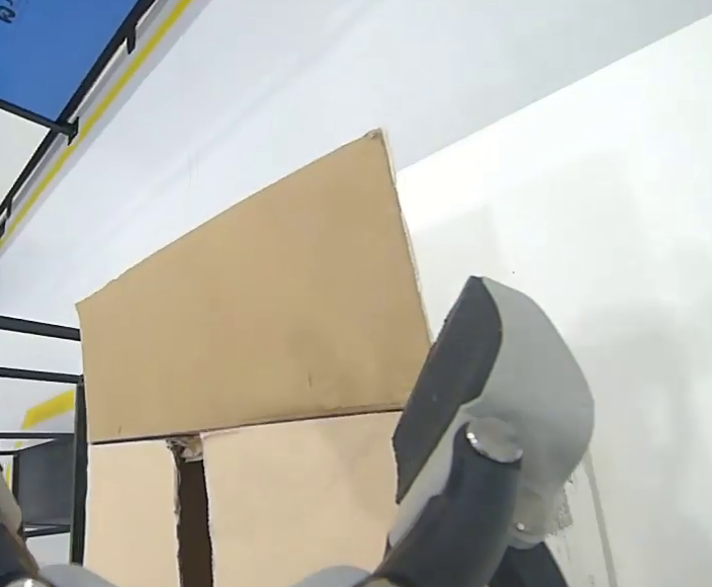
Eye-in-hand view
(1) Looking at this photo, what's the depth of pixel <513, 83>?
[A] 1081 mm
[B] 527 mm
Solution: A
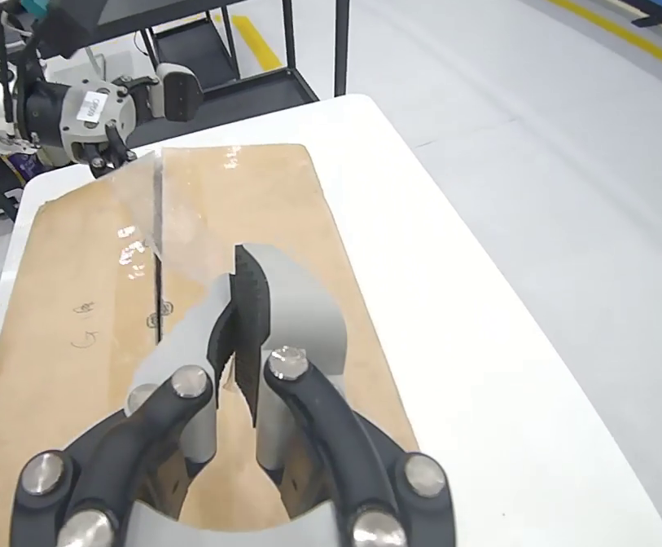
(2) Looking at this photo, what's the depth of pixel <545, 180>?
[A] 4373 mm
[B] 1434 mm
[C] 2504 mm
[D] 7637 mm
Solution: B
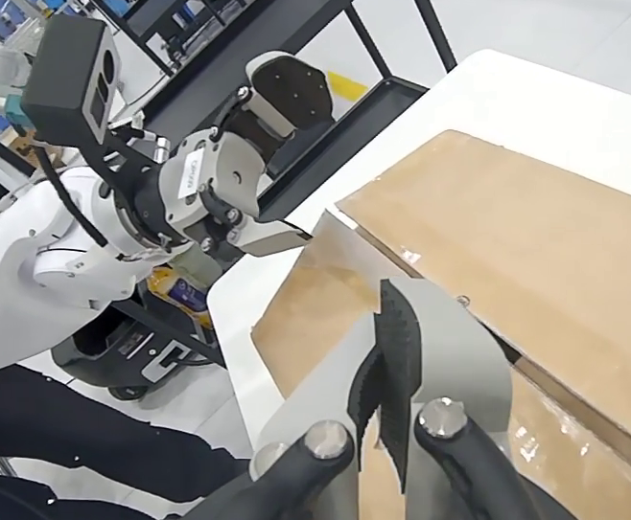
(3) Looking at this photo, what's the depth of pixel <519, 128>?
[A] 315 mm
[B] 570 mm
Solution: B
